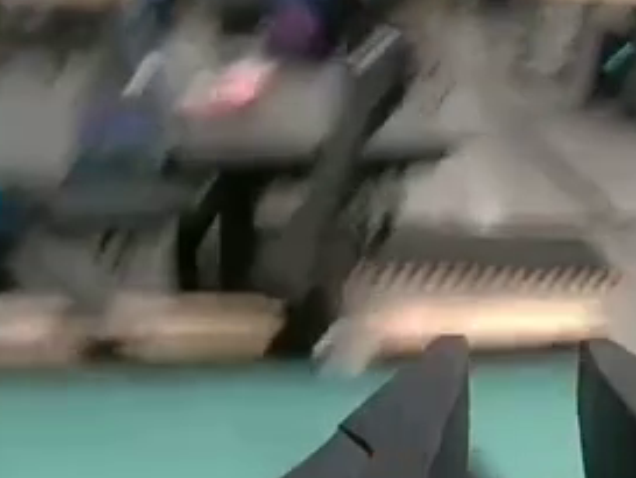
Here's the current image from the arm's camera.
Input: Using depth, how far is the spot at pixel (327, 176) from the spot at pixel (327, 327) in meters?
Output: Straight line: 0.168 metres.
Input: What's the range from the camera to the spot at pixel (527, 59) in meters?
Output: I'd say 4.927 metres.
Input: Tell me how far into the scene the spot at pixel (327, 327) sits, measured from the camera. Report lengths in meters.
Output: 0.848 metres or so.
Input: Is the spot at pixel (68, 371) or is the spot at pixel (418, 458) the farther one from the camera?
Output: It would be the spot at pixel (68, 371).
